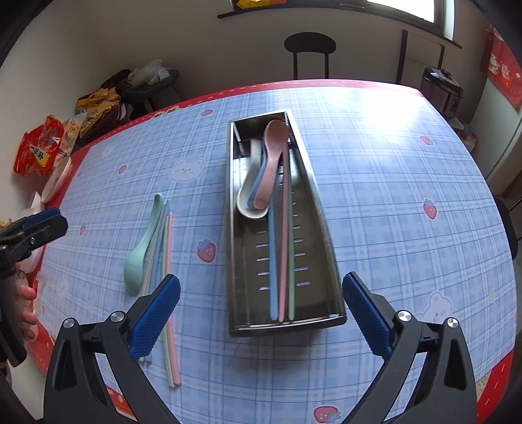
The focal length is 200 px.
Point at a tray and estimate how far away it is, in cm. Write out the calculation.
Position in the image: (319, 304)
Endpoints: (227, 228), (324, 216)
Size in the image = √((324 − 227)² + (228 − 216)²) = 98 px
Actual size ≈ 9.3 cm
Distance from the camera = focal length × actual size ÷ size in the image = 200 × 9.3 ÷ 98 = 19.0 cm
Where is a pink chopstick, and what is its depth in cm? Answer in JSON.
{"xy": [283, 274], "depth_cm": 19.7}
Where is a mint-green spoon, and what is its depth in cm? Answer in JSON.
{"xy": [133, 273], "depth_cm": 22.0}
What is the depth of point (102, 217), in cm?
30.5
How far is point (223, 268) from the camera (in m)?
0.218
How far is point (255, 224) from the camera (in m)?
0.235
